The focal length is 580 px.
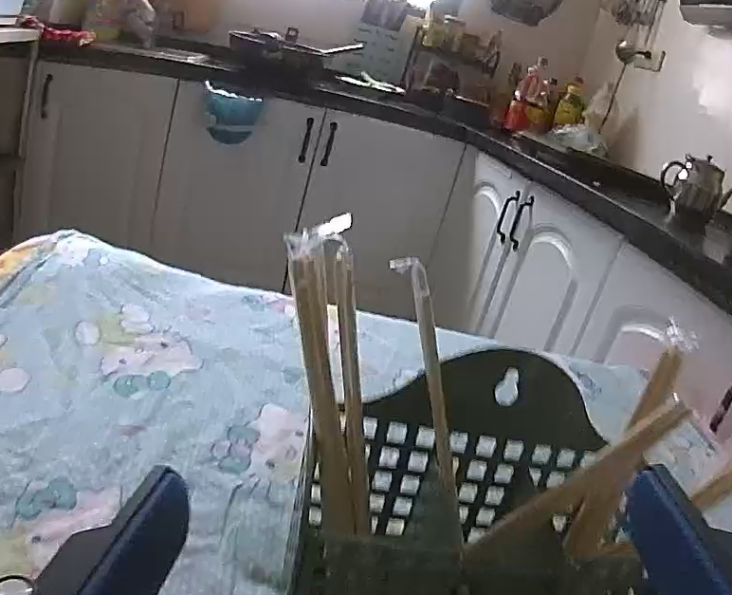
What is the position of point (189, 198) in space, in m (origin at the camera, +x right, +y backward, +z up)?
(-0.502, -1.593, 0.281)

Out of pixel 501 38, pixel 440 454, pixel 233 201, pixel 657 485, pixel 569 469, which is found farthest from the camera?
pixel 501 38

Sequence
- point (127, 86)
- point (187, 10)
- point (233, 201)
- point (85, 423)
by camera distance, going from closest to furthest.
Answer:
1. point (85, 423)
2. point (127, 86)
3. point (233, 201)
4. point (187, 10)

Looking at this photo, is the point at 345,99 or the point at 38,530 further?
the point at 345,99

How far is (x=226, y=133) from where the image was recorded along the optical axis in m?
1.464

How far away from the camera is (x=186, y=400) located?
42.5cm

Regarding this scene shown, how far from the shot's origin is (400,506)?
0.939 feet

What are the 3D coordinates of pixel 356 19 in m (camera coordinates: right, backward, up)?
(-0.045, -1.974, 1.016)

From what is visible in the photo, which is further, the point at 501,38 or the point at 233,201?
the point at 501,38

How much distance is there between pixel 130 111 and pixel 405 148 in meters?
0.782

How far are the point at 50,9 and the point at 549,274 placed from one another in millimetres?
1663

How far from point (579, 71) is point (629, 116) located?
0.422m

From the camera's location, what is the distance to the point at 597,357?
3.007ft

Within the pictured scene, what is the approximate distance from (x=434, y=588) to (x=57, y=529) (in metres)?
0.212

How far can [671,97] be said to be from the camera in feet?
5.156

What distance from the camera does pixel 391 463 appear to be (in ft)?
0.907

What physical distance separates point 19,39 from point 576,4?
194.5cm

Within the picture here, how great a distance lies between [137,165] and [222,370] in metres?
1.254

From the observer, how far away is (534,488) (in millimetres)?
270

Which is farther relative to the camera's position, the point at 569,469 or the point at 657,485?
the point at 569,469

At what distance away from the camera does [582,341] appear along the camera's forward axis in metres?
0.971

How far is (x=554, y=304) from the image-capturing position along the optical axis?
1084 mm

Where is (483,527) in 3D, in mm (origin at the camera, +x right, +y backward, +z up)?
(62, -293, -123)
